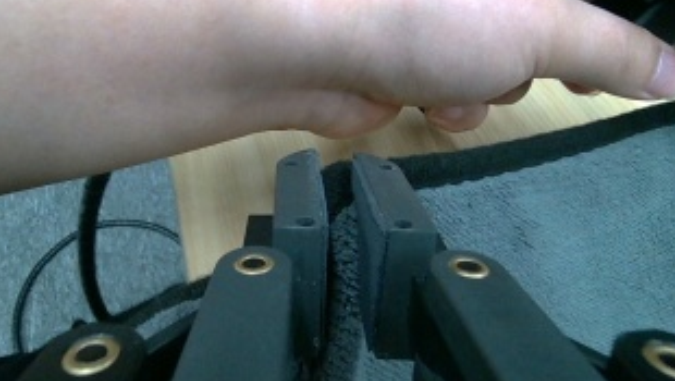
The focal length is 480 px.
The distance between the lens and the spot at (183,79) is twelve centimetres.
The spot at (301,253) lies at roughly eight centimetres from the camera.
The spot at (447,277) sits seven centimetres from the camera.
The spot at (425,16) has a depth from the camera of twelve centimetres.
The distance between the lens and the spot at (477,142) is twenty-six centimetres.
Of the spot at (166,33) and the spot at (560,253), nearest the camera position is the spot at (166,33).
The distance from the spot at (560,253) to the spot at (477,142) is nine centimetres.
